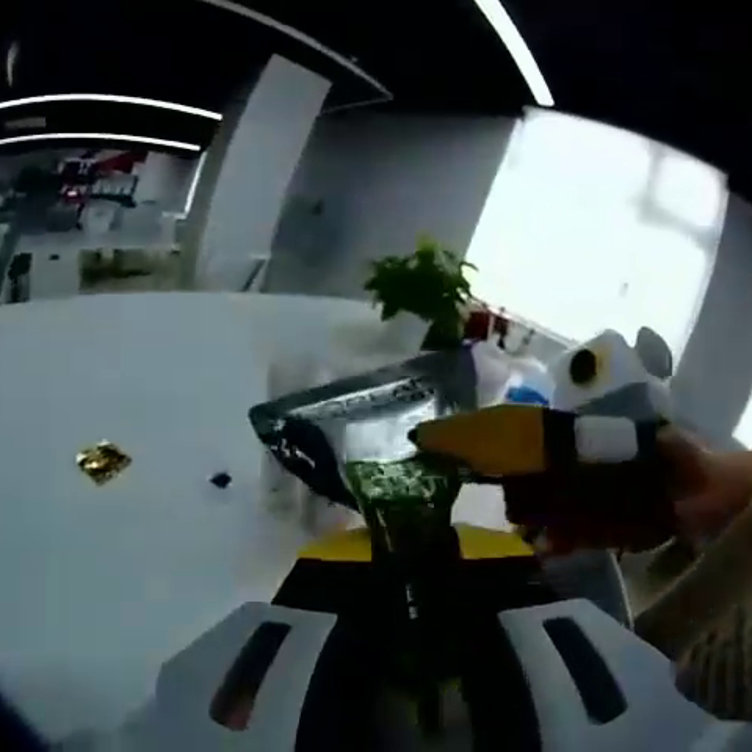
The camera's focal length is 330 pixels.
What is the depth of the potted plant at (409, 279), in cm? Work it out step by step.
True size ≈ 33.7 cm
Opposite edges: (377, 259), (462, 313)
Apparent size = sqrt((462 - 377)^2 + (313 - 259)^2) = 101 px
Distance = focal length * true size / apparent size = 330 * 33.7 / 101 = 110.1 cm
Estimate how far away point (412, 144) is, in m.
2.439
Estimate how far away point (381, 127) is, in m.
2.544
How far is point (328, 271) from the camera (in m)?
3.046
